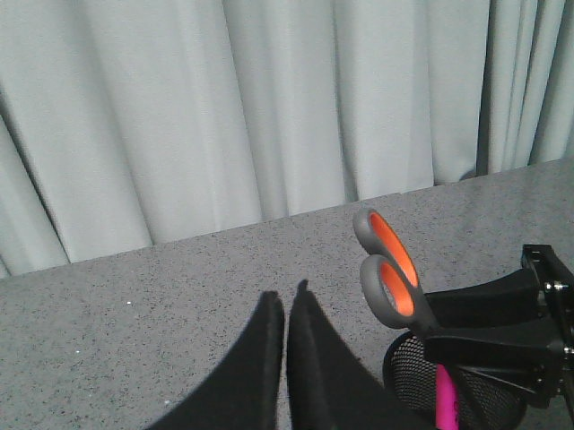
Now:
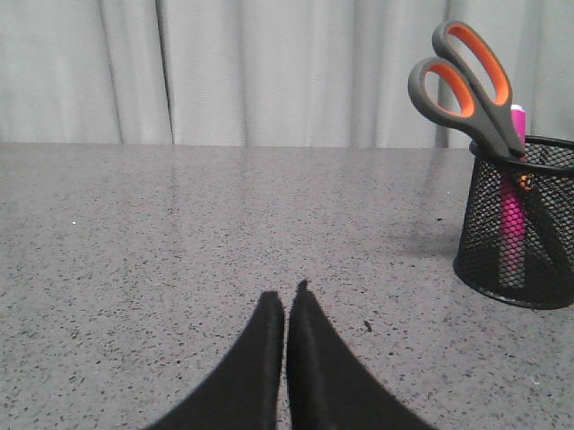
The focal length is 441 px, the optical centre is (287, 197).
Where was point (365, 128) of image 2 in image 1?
[274, 197]
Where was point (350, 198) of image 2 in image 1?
hidden
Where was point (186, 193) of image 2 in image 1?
[92, 374]
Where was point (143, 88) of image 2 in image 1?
[16, 219]
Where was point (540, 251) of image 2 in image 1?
out of view
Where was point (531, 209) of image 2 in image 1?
out of view
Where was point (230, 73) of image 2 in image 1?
[117, 182]
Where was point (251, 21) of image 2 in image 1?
[128, 116]
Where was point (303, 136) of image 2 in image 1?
[212, 221]
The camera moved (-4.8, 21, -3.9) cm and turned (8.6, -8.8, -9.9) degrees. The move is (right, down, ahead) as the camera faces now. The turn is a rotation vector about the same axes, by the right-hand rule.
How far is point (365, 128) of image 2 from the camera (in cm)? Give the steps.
In image 1: (274, 197)
Lens distortion: small
Without the rotation = (274, 197) rotated by (-8.6, 8.8, 9.9) degrees = (336, 267)
Shift in y = 267 - 128 = 139 px
Pixels from centre = 267 - 197 = 70 px
Depth = (focal length * move down - pixels from centre * move ahead) / shift = (441 * 21 - 70 * (-3.9)) / 139 = (9261 - (-273)) / 139 = 9534 / 139 = 68.6 cm
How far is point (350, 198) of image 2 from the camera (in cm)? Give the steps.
In image 1: hidden, so can't triangulate
Depth by eye ≈ 46.8 cm
